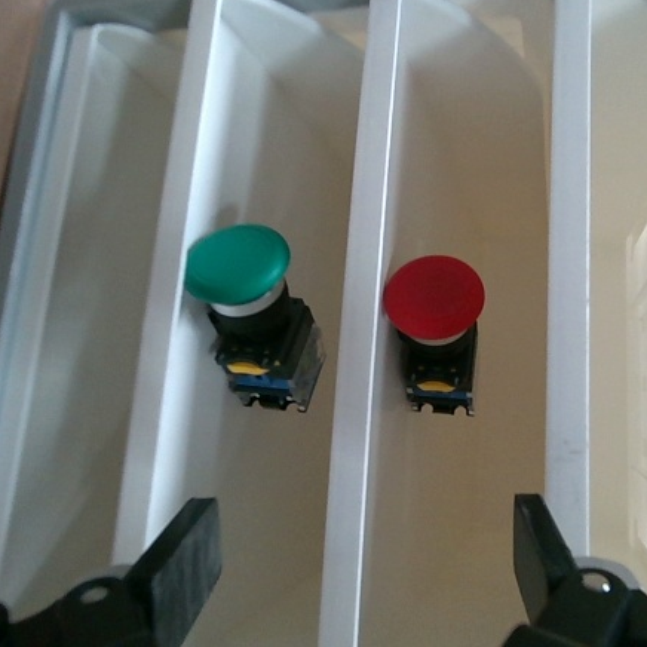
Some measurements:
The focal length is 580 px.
### For alignment with the red-capped button at 435,297, what lateral step should the arm take? Tell me briefly.
Maybe 0.021 m to the right.

### Is the separation between the green-capped button at 238,264 and the tool tip below 0.06 m?
no

### Given the gripper's current pointing direction, how far ahead of the fingertips is the red-capped button at 435,297? Tell me briefly.
0.056 m or so.

